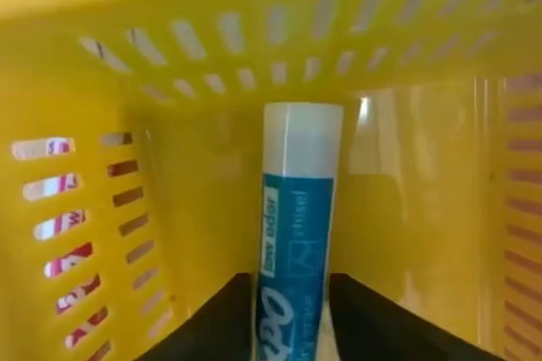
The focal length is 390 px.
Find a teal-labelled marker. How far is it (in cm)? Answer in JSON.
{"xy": [290, 289], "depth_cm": 8.6}
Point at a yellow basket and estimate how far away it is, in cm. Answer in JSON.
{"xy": [168, 132], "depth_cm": 10.3}
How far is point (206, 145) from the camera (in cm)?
10.3
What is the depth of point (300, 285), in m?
0.086
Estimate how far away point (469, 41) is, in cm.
7.6
